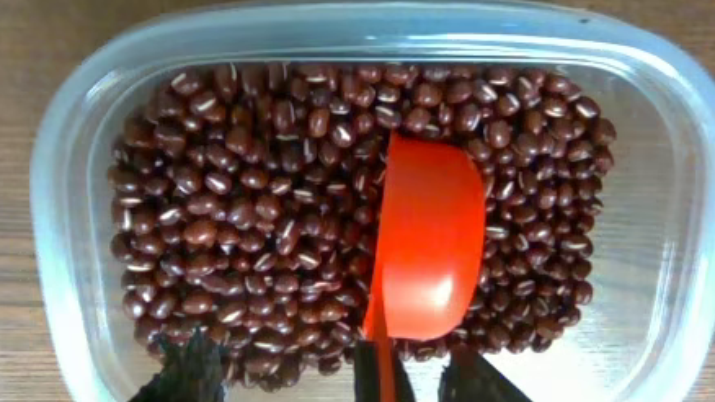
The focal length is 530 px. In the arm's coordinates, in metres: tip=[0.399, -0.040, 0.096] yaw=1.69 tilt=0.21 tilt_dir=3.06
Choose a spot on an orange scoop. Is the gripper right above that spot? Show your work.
Orange scoop: pixel (431, 223)
Going straight down, the gripper lands at: (331, 267)
Error right in the image ≈ 0.025 m
Error up in the image ≈ 0.015 m
Image right, in the arm's axes = (cos(yaw), sin(yaw)) = (cos(1.69), sin(1.69)) = (-0.119, 0.993)
Image up, in the arm's axes = (-sin(yaw), cos(yaw)) = (-0.993, -0.119)
Move = error right × image right + error up × image up = 0.025 × (-0.119, 0.993) + 0.015 × (-0.993, -0.119) = (-0.018, 0.023) m
New position = tip + move = (0.399, -0.040) + (-0.018, 0.023) = (0.381, -0.017) m
Distance to move = √((-0.018)² + 0.023²) = 0.029 m
Lined up (within 0.02 m)? 0.029 ≥ 0.02, so no
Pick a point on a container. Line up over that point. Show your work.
Container: pixel (681, 214)
Going straight down, the gripper lands at: (331, 267)
Error right in the image ≈ 0.086 m
Error up in the image ≈ 0.018 m
Image right, in the arm's axes = (cos(yaw), sin(yaw)) = (cos(1.69), sin(1.69)) = (-0.119, 0.993)
Image up, in the arm's axes = (-sin(yaw), cos(yaw)) = (-0.993, -0.119)
Move = error right × image right + error up × image up = 0.086 × (-0.119, 0.993) + 0.018 × (-0.993, -0.119) = (-0.028, 0.083) m
New position = tip + move = (0.399, -0.040) + (-0.028, 0.083) = (0.371, 0.043) m
Distance to move = √((-0.028)² + 0.083²) = 0.088 m
Lined up before moving (within 0.02 m)? 0.088 ≥ 0.02, so no
